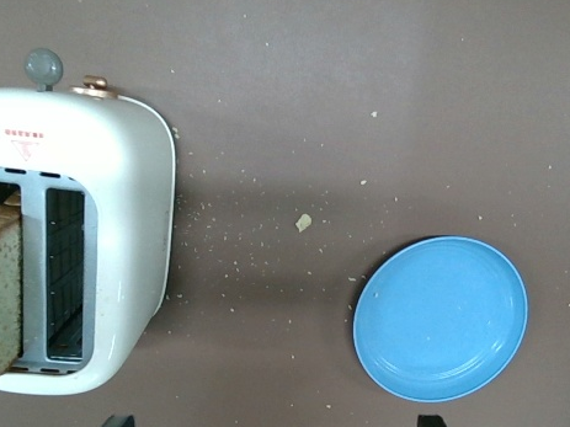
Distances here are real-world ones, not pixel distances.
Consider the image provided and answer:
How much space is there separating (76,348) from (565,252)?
509 millimetres

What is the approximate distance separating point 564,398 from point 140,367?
515 millimetres

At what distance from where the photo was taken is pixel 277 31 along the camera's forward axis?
1.529ft

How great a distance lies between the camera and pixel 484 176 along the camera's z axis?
0.503m

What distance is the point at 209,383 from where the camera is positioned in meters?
0.536

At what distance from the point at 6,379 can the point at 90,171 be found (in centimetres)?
16.7

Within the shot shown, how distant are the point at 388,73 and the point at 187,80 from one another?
0.196 metres

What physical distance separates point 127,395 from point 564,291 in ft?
1.700

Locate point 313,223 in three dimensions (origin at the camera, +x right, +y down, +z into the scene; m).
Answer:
(0.030, 0.011, 0.504)

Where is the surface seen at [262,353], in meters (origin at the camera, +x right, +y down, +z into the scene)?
(-0.025, 0.159, 0.532)

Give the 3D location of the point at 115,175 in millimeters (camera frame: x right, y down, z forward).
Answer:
(-114, -25, 328)

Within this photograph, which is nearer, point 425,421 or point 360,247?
point 425,421

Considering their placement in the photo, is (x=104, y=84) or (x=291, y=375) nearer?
(x=104, y=84)

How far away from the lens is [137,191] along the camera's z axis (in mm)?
349

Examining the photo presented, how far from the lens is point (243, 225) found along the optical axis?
50.1 centimetres

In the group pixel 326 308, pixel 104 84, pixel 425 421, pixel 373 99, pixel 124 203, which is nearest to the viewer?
pixel 425 421

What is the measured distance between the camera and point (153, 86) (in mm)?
470

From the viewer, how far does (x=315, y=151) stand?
49.0 cm

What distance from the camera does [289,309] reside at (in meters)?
0.522

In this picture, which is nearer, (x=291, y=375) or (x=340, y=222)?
(x=340, y=222)

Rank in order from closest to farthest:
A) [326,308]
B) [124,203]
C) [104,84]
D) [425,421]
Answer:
[425,421]
[124,203]
[104,84]
[326,308]

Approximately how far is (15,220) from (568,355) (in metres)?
0.596

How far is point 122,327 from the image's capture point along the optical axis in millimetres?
356
